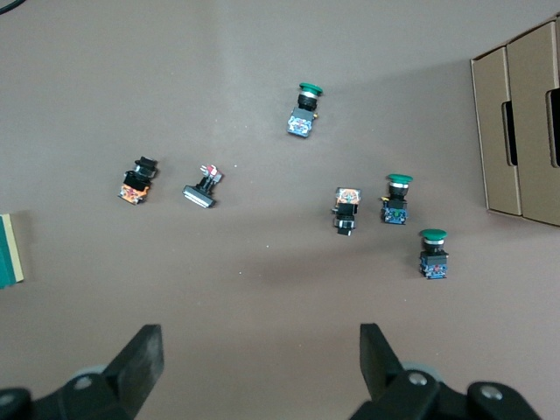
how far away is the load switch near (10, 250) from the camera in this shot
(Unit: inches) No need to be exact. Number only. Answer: 23
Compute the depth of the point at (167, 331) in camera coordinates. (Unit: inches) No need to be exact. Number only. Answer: 24
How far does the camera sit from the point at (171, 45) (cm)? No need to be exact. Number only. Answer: 54
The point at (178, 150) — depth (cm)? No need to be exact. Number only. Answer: 56
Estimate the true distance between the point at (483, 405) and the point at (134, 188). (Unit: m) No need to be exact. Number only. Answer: 0.55
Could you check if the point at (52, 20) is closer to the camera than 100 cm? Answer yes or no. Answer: yes
